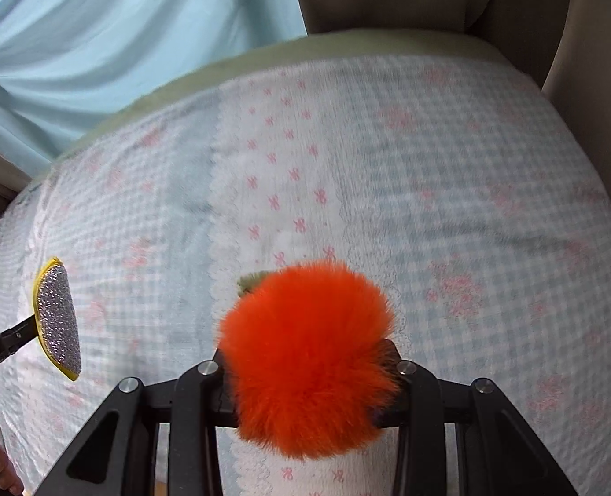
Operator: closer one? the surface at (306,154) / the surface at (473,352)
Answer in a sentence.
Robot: The nearer one is the surface at (473,352).
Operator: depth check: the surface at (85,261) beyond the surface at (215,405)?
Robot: yes
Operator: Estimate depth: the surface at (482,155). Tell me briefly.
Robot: About 245mm from the camera.
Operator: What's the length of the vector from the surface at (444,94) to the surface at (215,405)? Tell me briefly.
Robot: roughly 391mm
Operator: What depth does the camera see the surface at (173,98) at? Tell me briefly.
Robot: 386mm, roughly.
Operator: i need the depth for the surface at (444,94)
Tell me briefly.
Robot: About 281mm.
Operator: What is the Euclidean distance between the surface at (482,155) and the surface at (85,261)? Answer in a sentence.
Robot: The distance is about 553mm.
